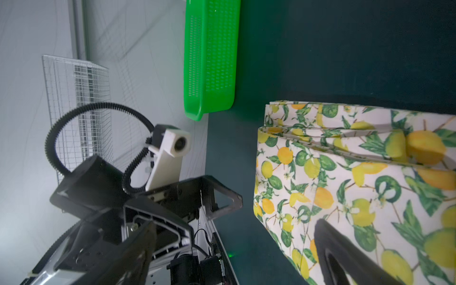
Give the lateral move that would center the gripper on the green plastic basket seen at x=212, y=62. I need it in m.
0.043 left
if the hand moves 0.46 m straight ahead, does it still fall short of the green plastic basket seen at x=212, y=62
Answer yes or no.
no
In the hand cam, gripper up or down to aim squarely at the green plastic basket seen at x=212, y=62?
up
